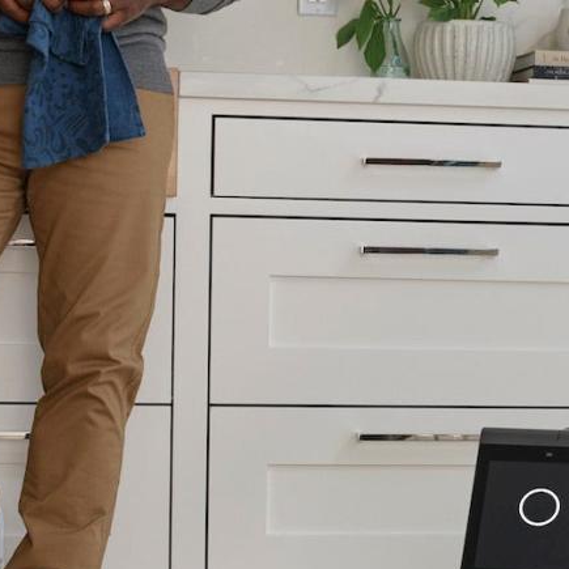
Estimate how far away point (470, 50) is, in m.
2.977
